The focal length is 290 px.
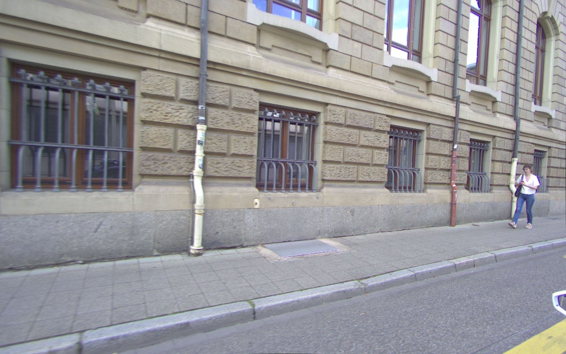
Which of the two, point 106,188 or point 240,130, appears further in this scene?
point 240,130

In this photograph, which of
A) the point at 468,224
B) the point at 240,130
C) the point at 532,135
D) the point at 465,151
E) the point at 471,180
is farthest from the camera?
the point at 532,135

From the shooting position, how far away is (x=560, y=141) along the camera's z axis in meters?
12.4

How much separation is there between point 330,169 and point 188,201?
302 cm

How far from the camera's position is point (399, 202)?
23.7 ft

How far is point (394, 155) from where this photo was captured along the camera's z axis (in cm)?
770

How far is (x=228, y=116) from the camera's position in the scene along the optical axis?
501 centimetres

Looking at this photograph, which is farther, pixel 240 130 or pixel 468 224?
pixel 468 224

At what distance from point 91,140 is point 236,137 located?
218 centimetres

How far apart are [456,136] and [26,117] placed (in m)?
9.74

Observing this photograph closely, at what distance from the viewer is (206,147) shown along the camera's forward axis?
4.84m

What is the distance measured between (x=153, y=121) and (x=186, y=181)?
101 centimetres

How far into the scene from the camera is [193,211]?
4.69m

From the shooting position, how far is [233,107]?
5.07 m

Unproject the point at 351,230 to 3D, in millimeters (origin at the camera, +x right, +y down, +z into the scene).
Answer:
(1473, 1095, 6471)

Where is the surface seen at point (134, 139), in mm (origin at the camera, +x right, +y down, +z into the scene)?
(-2294, -584, 4416)

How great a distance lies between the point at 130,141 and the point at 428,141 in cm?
713

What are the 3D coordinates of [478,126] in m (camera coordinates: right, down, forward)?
(6.10, -1.58, 9.14)

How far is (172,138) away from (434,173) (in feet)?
22.6

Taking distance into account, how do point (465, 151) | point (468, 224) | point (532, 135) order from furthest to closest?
point (532, 135) > point (465, 151) > point (468, 224)

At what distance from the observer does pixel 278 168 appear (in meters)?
5.98

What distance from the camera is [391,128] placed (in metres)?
7.52
